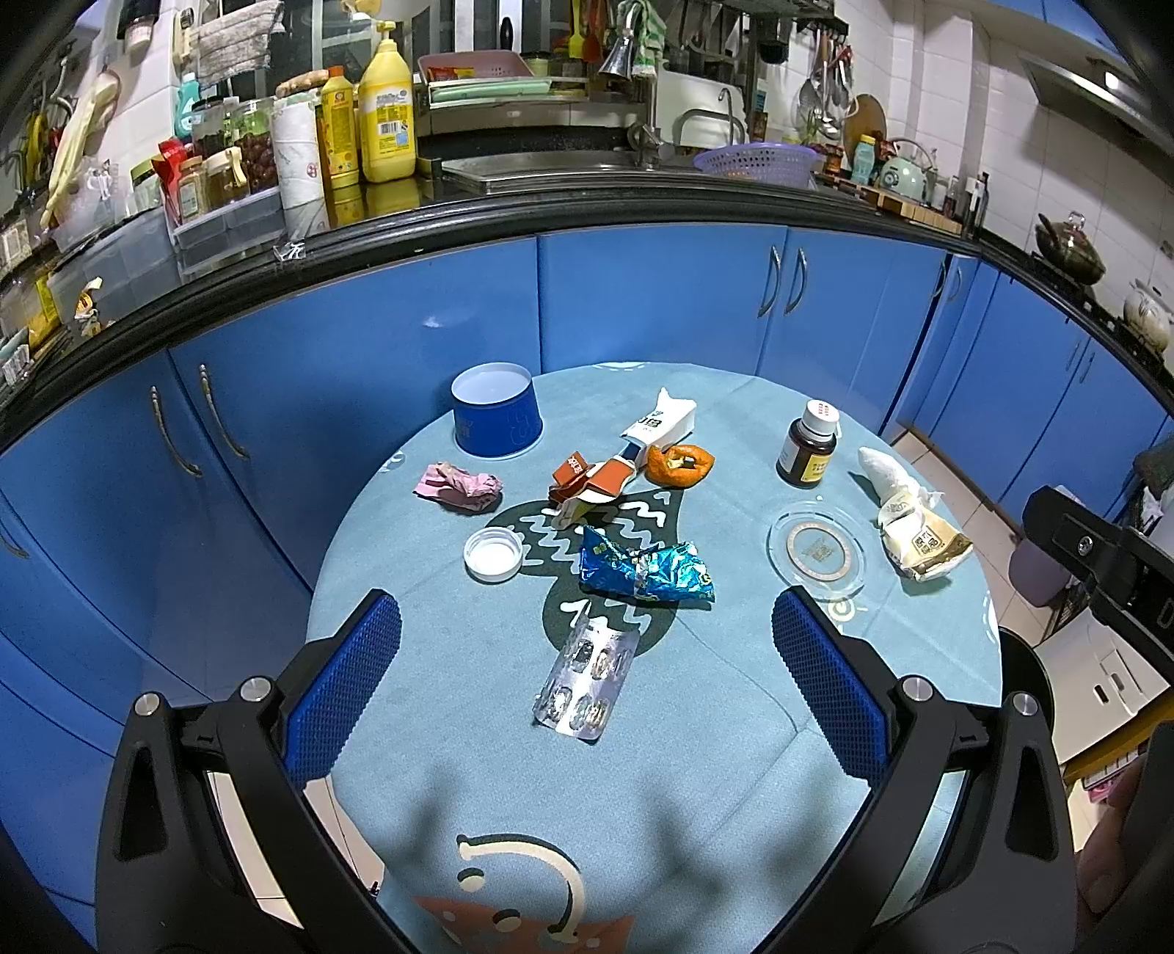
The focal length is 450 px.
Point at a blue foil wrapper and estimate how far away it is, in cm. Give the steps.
Location: (658, 574)
Opposite edges: (579, 556), (710, 578)
Size in pixels = sqrt((710 - 579)**2 + (578 - 556)**2) = 133 px
Physical size ~ 8.6 cm
Depth = focal length * physical size / size in pixels = 450 * 8.6 / 133 = 29.1 cm
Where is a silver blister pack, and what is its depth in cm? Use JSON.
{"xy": [577, 700], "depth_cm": 23.4}
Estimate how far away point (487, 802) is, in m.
0.19
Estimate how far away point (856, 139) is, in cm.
101.9
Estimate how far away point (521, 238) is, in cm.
38.4
